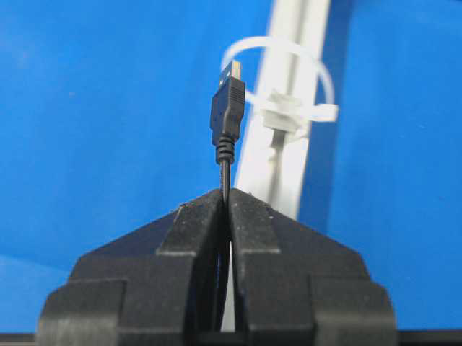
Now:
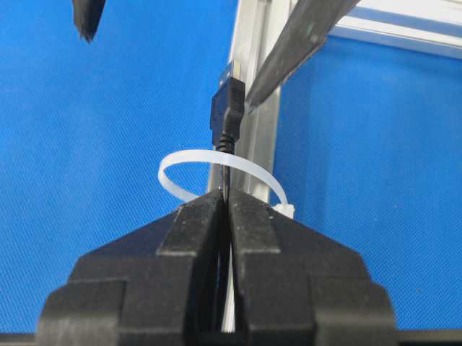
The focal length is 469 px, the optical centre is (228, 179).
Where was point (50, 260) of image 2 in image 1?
[117, 154]
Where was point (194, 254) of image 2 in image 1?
on the gripper
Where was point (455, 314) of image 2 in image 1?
out of view
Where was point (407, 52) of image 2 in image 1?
out of view
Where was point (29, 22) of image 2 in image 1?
out of view
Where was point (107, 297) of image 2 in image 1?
on the gripper
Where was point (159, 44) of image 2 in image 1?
out of view
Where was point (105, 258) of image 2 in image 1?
on the gripper
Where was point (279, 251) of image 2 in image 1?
on the gripper
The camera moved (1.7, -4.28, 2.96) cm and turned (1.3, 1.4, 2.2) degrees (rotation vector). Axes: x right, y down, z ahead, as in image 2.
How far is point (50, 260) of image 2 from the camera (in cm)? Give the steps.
Same point in image 1: (117, 154)
Lens distortion: small
Corrected for the turn = (117, 154) rotated by (-1.3, -1.4, -2.2) degrees = (104, 169)
Parallax in y = 169 - 260 = -91 px
Pixels from centre = 169 - 179 = -10 px
Depth = (focal length * move down - pixels from centre * move ahead) / parallax = (469 * (-4.28) - (-10) * 2.96) / (-91) = (-2007.32 - (-29.6)) / (-91) = -1977.72 / (-91) = 21.7 cm
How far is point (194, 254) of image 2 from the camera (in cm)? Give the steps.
Same point in image 1: it moves with the camera, so can't triangulate
Estimated depth: about 9.3 cm
